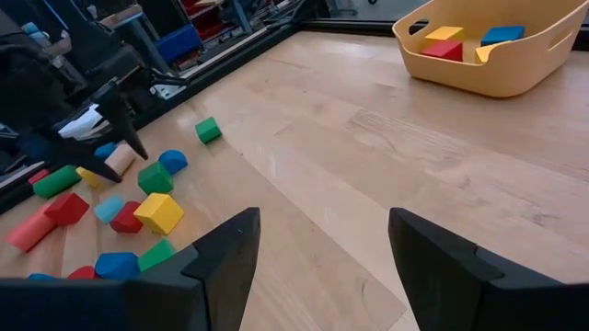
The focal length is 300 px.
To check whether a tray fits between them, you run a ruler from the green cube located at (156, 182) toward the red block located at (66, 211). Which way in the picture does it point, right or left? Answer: Left.
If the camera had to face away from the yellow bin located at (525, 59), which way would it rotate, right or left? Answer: Left.
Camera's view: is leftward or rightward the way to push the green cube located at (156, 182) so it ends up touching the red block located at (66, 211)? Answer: Leftward.
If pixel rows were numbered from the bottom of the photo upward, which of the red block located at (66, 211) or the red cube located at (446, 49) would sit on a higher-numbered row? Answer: The red cube.
